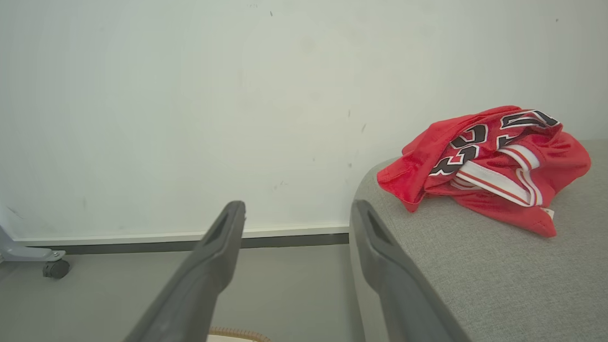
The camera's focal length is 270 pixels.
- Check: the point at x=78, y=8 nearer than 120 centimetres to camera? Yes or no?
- yes
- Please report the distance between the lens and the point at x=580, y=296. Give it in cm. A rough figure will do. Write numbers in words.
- twenty centimetres
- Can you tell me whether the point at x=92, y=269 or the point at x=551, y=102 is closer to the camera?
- the point at x=551, y=102
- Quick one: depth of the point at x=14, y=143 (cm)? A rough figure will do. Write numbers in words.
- seventy centimetres
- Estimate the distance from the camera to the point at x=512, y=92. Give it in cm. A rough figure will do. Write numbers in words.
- fifty-eight centimetres
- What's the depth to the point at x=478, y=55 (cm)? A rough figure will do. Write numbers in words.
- fifty-six centimetres
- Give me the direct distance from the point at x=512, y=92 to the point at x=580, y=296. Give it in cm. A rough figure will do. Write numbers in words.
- fifty-two centimetres
